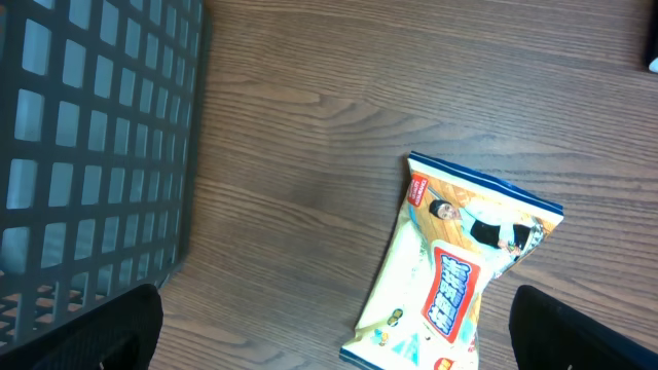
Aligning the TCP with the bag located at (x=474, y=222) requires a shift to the right.
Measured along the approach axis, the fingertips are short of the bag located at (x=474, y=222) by 17.8 cm.
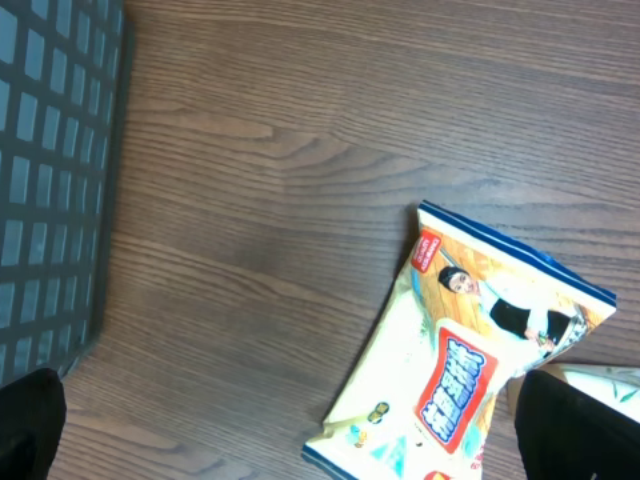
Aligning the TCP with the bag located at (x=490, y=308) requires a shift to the right.
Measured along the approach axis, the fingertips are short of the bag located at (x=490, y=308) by 16.4 cm.
